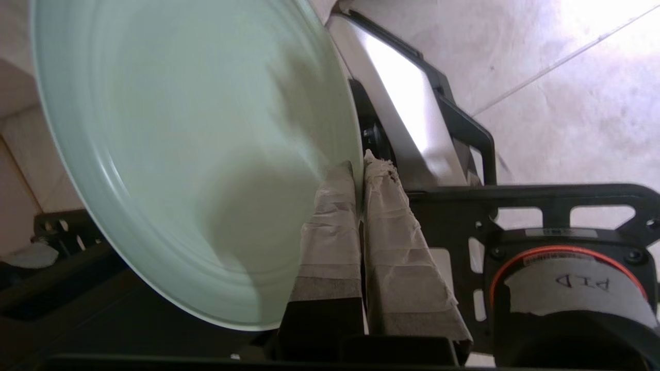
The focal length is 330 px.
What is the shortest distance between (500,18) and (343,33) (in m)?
0.32

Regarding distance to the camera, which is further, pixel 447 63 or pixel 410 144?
pixel 447 63

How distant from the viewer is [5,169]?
1479mm

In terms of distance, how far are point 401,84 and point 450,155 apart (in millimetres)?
129

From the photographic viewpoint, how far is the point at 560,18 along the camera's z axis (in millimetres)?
557

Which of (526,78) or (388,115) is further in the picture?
(526,78)

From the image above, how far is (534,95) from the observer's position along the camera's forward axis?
0.62m

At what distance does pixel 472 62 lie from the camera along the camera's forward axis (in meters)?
0.64

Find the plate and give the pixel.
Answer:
(180, 154)

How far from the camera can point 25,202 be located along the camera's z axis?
1516 mm

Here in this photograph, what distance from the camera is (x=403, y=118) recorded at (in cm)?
47.5

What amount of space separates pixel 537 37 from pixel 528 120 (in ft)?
0.48

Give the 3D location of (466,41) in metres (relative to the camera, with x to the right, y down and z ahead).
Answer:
(0.252, -0.274, 0.626)

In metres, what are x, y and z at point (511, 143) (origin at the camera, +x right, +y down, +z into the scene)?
(0.358, -0.086, 0.665)

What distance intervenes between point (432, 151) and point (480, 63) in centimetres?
27.1

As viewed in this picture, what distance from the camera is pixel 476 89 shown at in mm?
652

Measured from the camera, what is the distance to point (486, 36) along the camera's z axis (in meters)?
0.61
